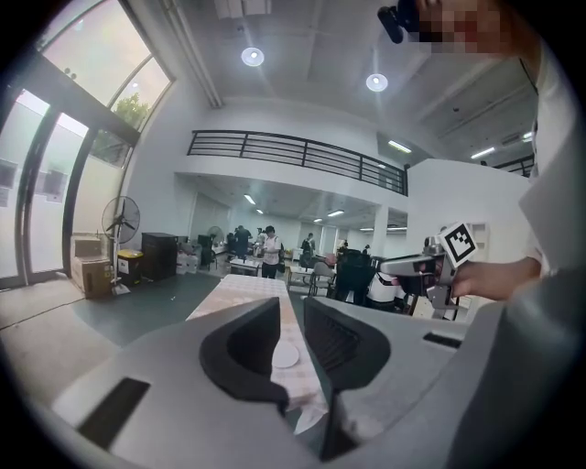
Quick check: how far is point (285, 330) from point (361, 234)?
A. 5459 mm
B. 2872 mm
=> A. 5459 mm
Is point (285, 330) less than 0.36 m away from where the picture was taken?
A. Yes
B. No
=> B. No
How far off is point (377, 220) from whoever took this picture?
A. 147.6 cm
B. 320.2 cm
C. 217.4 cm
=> B. 320.2 cm
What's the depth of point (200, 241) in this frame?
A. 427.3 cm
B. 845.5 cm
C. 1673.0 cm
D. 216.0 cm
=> A. 427.3 cm
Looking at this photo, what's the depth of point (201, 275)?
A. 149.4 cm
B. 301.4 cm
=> B. 301.4 cm
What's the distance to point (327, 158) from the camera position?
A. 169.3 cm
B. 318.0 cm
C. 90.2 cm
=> B. 318.0 cm
